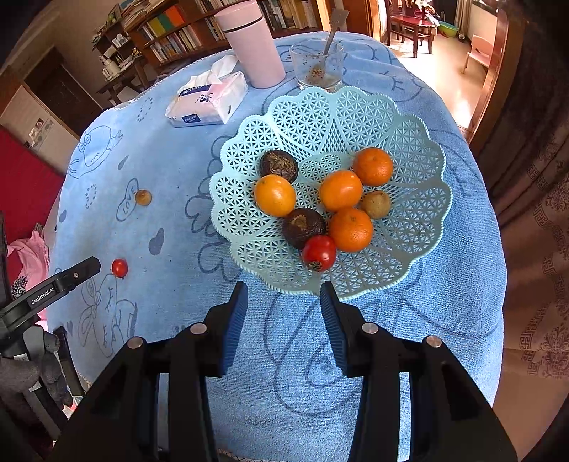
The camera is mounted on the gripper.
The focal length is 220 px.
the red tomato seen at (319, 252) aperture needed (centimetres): 2.7
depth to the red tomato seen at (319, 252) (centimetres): 16.5
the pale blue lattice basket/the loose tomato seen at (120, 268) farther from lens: loose tomato
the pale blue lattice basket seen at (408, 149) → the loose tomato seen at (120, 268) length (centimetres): 39.0
